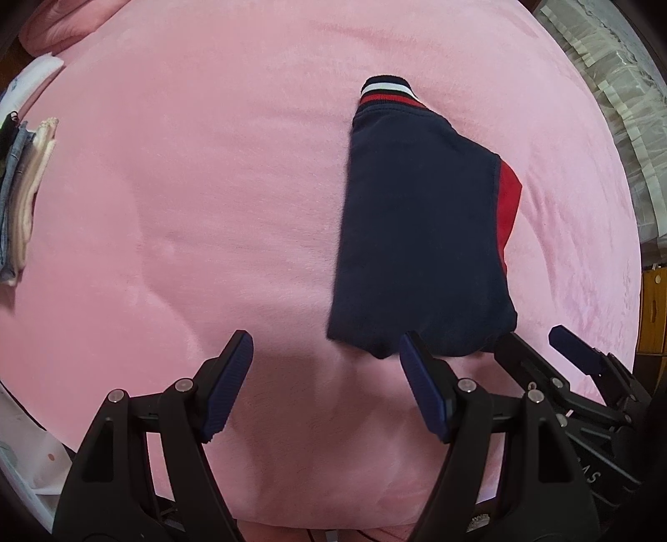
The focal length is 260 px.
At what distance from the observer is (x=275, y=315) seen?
0.193 meters

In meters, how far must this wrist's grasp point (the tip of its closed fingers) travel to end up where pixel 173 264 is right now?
0.154

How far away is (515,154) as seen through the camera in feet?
0.801

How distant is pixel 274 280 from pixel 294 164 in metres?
0.104

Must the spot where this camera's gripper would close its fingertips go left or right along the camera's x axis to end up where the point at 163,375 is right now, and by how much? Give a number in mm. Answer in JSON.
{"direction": "left", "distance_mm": 150}

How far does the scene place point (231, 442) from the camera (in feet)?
0.570

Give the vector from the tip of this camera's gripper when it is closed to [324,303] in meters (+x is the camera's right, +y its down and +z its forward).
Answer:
(-0.006, -0.009, 0.066)

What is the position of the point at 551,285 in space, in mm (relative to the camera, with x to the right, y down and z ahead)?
(269, 20, 227)

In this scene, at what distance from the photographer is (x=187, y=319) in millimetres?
187

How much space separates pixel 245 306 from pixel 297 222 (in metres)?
0.079

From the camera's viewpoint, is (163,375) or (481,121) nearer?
(163,375)

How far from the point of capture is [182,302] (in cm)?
18.9

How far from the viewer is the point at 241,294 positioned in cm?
19.3

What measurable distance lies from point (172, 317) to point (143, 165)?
166mm

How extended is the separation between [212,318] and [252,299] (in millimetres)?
38

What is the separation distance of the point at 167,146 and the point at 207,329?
194 millimetres

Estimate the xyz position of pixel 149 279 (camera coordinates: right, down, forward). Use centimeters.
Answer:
(-16.5, 0.8, 18.9)

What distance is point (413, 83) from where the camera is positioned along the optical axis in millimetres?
244

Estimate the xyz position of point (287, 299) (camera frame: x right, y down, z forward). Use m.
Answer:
(-0.034, 0.023, 0.195)

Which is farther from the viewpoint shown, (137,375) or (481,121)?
(481,121)

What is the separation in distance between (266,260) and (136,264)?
131 millimetres

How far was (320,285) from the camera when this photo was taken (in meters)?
0.199

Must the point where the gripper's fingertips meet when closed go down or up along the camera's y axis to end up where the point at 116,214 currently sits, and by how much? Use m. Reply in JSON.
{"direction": "up", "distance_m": 0.093}

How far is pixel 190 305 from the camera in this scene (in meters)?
0.189
